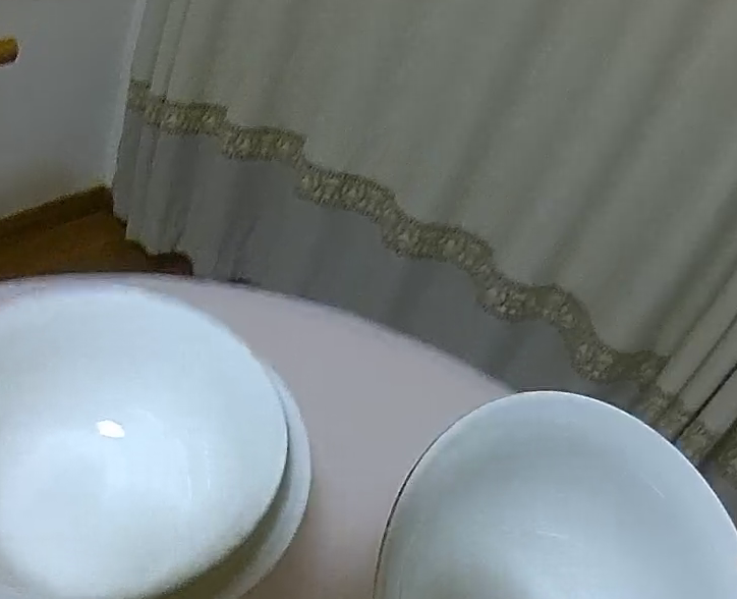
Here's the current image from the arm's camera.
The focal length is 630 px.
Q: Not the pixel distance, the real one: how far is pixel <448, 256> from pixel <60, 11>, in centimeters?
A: Approx. 107.9 centimeters.
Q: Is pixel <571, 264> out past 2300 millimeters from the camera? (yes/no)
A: No.
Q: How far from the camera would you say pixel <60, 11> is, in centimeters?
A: Approx. 126.2 centimeters.
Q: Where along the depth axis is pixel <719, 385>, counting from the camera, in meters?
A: Approx. 0.821 meters.
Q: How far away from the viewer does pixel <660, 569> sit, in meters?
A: Approx. 0.145 meters.
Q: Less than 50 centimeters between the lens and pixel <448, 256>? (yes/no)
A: No.
